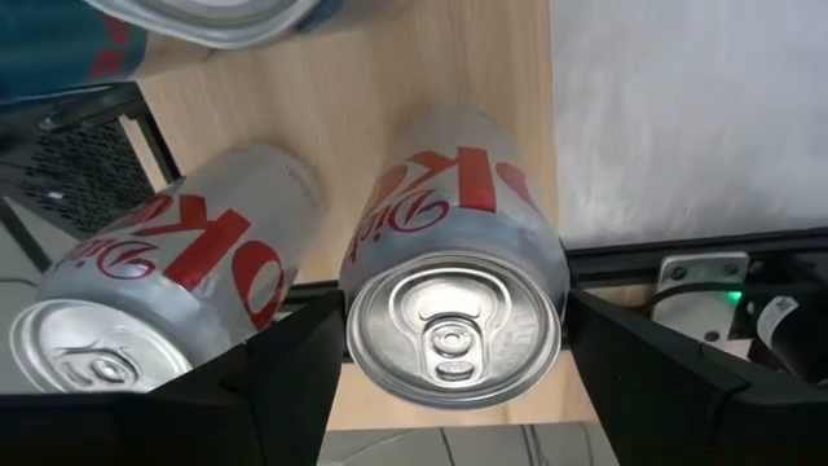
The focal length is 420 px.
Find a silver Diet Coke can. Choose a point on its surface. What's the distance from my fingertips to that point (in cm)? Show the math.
Where the fingertips would meet: pixel (456, 312), depth ~ 11.0 cm
Silver Diet Coke can: pixel (452, 259), depth ~ 9.3 cm
Ahead = object depth - fingertip depth = 9.3 - 11.0 = -1.7 cm
Right of the fingertips ~ -0.3 cm
Down from the fingertips ~ -1.4 cm
Straight-line distance = sqrt(ahead**2 + right**2 + down**2) = sqrt((-1.7)**2 + (-0.3)**2 + (-1.4)**2) = 2.2 cm
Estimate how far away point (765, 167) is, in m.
0.23
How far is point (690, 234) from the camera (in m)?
0.25
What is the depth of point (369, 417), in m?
0.32
